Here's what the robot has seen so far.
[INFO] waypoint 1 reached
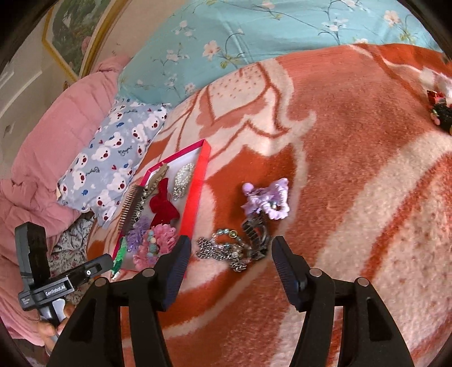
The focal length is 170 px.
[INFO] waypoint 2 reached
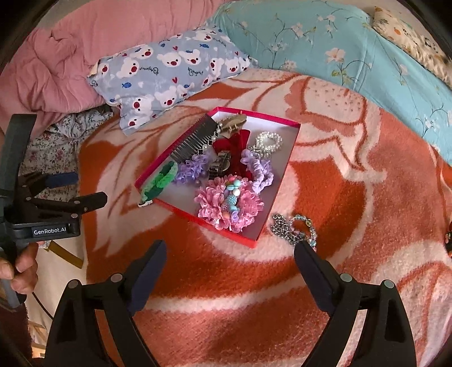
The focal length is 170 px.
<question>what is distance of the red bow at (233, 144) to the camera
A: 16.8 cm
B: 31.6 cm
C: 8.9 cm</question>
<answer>B</answer>
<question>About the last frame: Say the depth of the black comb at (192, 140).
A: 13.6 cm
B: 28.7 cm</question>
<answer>B</answer>
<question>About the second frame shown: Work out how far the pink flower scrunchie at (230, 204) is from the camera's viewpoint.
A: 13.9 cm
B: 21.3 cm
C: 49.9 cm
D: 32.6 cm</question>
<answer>B</answer>
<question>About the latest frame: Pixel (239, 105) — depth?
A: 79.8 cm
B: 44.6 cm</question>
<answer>B</answer>
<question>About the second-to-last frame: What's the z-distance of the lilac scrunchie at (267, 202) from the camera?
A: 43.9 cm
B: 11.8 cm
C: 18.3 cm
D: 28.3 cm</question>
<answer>C</answer>
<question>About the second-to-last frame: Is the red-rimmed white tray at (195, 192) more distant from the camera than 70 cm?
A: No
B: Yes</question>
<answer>A</answer>
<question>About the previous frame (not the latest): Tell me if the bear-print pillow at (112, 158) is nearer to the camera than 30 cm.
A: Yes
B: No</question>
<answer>B</answer>
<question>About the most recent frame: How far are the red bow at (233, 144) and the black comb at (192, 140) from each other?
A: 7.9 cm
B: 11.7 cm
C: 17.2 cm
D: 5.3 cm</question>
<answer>A</answer>
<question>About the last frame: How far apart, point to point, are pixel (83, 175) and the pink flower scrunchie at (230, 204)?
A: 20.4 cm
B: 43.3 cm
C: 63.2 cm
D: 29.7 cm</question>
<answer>B</answer>
